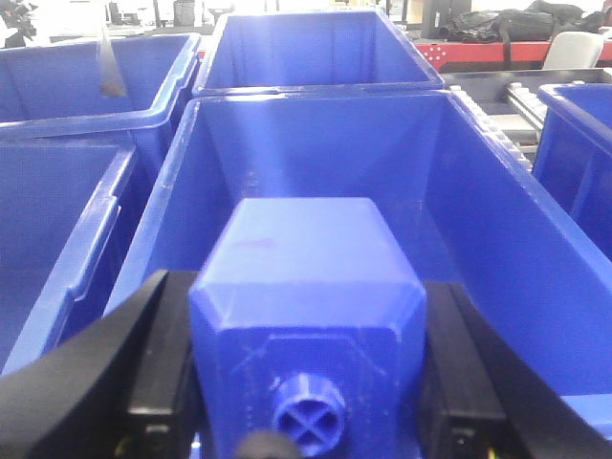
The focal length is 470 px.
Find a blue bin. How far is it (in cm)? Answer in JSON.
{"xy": [332, 50], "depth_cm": 103.6}
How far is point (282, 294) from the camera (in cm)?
7.9
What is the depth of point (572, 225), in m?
0.382
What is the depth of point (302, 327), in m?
0.073
